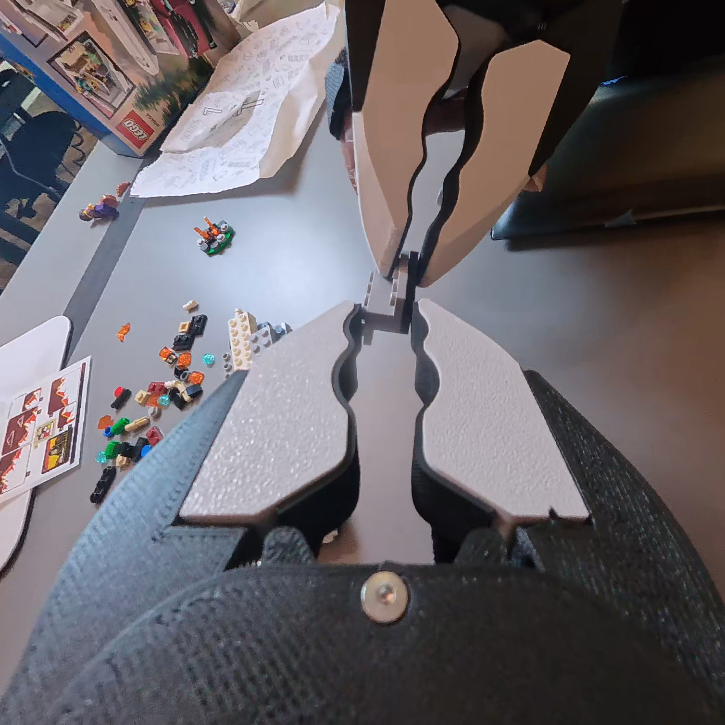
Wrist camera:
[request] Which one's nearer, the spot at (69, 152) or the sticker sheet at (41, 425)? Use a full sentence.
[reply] Weighing the spot at (69, 152) against the sticker sheet at (41, 425) for camera distance, the nearer is the sticker sheet at (41, 425).
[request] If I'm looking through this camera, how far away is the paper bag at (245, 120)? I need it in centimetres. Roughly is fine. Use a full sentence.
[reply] The paper bag at (245, 120) is at a depth of 41 centimetres.
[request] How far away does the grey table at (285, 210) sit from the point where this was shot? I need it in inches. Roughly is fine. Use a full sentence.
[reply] Relative to the camera, the grey table at (285, 210) sits at a depth of 13 inches.
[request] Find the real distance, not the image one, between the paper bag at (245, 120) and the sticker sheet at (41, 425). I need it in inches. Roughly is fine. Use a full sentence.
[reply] The estimated distance from the sticker sheet at (41, 425) to the paper bag at (245, 120) is 14 inches.
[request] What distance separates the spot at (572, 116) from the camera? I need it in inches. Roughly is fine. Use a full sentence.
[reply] The camera sees the spot at (572, 116) at a depth of 5 inches.
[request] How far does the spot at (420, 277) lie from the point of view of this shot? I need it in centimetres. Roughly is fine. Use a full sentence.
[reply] Seen from the camera, the spot at (420, 277) lies at a depth of 14 centimetres.
